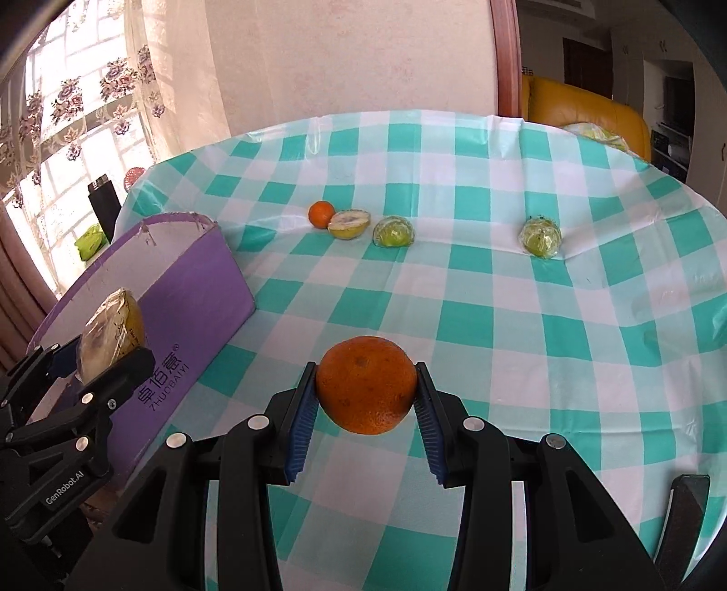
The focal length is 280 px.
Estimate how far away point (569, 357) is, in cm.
22.0
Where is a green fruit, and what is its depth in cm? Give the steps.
Pixel: (395, 230)
Endpoints: (373, 231), (414, 231)
Size in pixels = 414 - 373 = 41 px
Actual size: about 5.6 cm
Depth = focal length * actual size / size in pixels = 280 * 5.6 / 41 = 38.2 cm
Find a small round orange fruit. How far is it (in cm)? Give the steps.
Pixel: (364, 376)
Endpoints: (316, 385), (416, 385)
Size in pixels = 416 - 316 = 100 px
Actual size: about 3.9 cm
Depth = focal length * actual size / size in pixels = 280 * 3.9 / 100 = 10.9 cm
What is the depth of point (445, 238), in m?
0.38
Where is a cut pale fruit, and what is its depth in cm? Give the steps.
Pixel: (346, 224)
Endpoints: (328, 224), (369, 224)
Size in pixels = 369 - 328 = 41 px
Actual size: about 5.9 cm
Depth = focal length * actual size / size in pixels = 280 * 5.9 / 41 = 40.3 cm
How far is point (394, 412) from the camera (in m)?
0.10
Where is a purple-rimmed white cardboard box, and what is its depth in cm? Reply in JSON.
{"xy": [175, 261], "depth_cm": 20.3}
